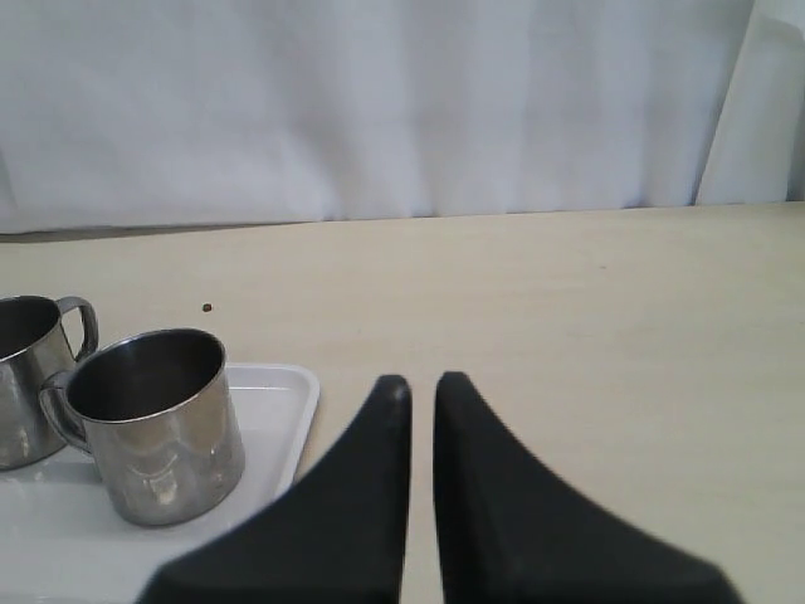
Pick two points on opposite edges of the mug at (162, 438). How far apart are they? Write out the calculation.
Real span ≈ 10.8 cm
Endpoints: (116, 344), (200, 513)
Apparent span = sqrt((200 - 116)^2 + (513 - 344)^2) = 189 px
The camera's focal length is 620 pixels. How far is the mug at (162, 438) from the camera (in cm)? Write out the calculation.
Distance from the camera = focal length * real span / apparent span = 620 * 10.8 / 189 = 35.4 cm
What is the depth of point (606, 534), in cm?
6.4
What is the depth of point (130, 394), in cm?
37.3
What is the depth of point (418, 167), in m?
0.672
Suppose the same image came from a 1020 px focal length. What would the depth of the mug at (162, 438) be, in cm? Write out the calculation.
Distance from the camera = focal length * real span / apparent span = 1020 * 10.8 / 189 = 58.3 cm
